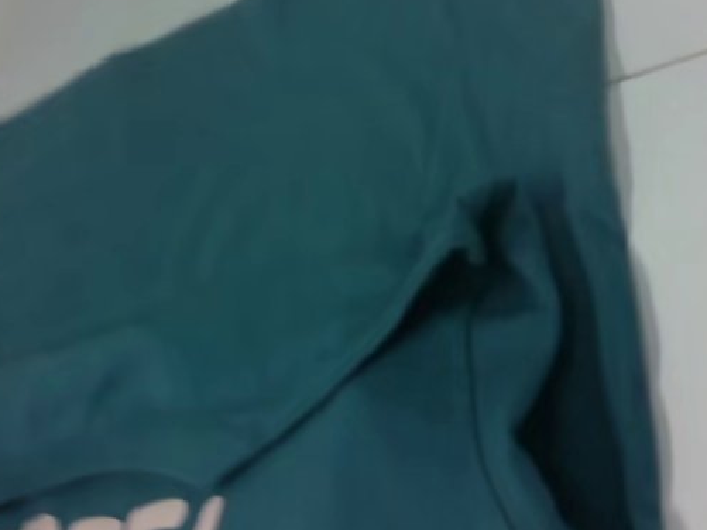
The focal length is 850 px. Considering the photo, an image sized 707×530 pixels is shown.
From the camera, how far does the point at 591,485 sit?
29.3cm

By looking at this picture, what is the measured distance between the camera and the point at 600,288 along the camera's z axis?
32.4 centimetres

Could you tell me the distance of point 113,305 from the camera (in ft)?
1.617

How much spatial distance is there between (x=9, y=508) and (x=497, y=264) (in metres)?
0.298

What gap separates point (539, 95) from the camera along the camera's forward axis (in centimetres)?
38.6

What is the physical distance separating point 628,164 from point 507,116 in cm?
6.6

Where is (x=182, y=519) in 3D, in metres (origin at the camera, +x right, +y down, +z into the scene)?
(-0.076, 0.113, 0.383)

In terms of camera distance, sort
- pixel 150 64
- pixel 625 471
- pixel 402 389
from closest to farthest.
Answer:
pixel 625 471 < pixel 402 389 < pixel 150 64

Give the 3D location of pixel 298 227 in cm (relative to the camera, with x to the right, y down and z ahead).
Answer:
(-2.8, -1.9, 43.6)

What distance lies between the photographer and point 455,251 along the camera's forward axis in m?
0.327

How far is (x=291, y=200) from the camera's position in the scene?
44.9cm

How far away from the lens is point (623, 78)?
36.7 cm

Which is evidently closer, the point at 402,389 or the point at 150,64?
the point at 402,389

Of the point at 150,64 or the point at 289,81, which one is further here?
the point at 150,64

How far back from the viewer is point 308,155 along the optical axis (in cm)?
45.9

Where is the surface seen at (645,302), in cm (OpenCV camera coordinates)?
(10.5, 1.3, 31.5)

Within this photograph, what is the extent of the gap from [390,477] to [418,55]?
228mm

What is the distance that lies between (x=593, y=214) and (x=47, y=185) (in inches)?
16.23

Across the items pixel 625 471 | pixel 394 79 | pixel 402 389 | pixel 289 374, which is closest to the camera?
pixel 625 471

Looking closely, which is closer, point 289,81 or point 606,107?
point 606,107

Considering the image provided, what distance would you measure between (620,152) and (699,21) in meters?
0.065

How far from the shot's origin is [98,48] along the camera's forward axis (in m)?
0.666

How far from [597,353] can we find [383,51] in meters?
0.224
